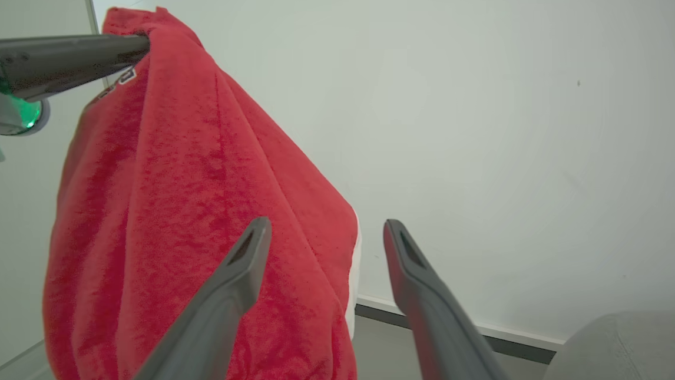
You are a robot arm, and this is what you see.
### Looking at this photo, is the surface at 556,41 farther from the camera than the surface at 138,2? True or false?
False.

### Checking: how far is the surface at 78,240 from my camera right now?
Close to 14.9 cm.

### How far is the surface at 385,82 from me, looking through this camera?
I'd estimate 59.0 cm.

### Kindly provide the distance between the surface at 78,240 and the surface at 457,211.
Estimated: 61.0 cm.

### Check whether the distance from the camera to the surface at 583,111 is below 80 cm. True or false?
True.

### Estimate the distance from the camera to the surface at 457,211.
I'd estimate 61.3 cm.

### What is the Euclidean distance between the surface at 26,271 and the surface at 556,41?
Somewhere around 110.1 cm.

